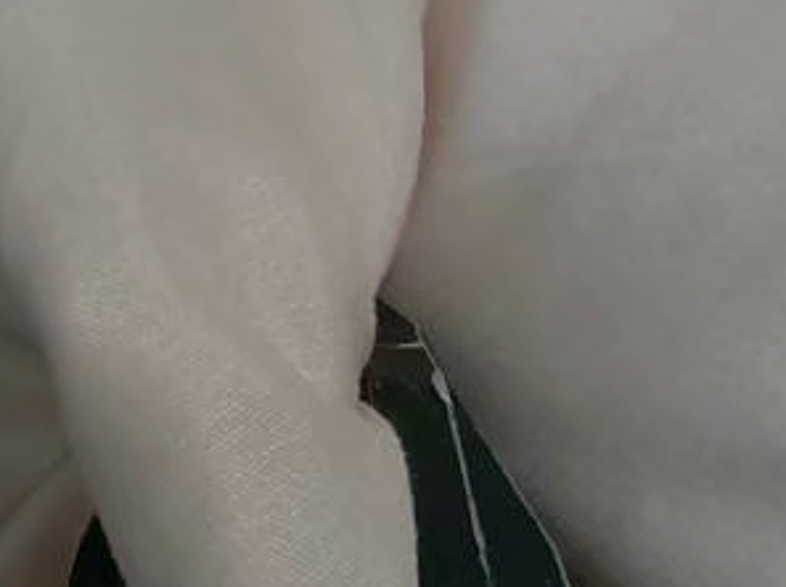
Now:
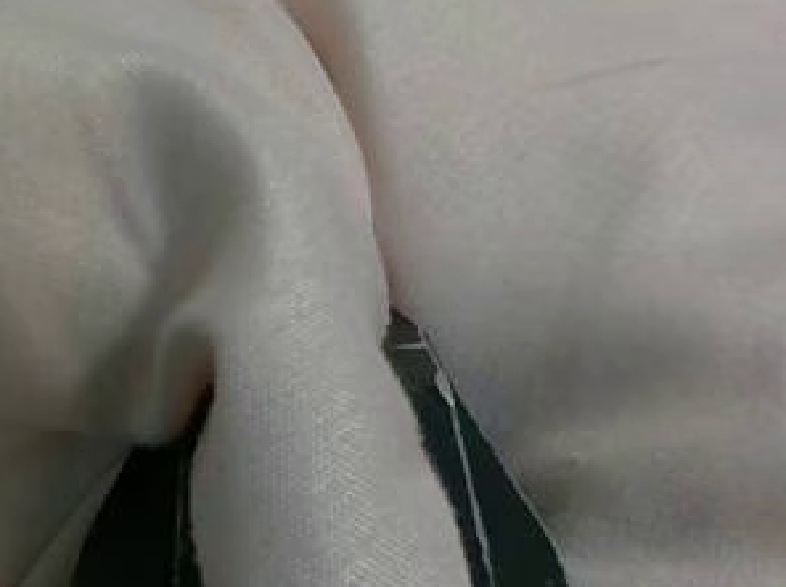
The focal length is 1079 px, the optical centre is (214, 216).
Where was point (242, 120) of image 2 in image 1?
moved
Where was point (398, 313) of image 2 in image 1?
moved
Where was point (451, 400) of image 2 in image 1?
on the gripper
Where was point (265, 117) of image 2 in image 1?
moved
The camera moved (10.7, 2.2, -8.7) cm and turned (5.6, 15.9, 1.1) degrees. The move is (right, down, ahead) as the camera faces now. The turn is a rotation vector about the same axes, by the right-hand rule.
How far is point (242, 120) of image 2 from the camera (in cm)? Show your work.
Same point in image 1: it moved, so can't triangulate
Depth ≈ 7.6 cm
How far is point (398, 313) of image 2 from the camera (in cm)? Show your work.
Same point in image 1: it moved, so can't triangulate
Depth ≈ 9.7 cm
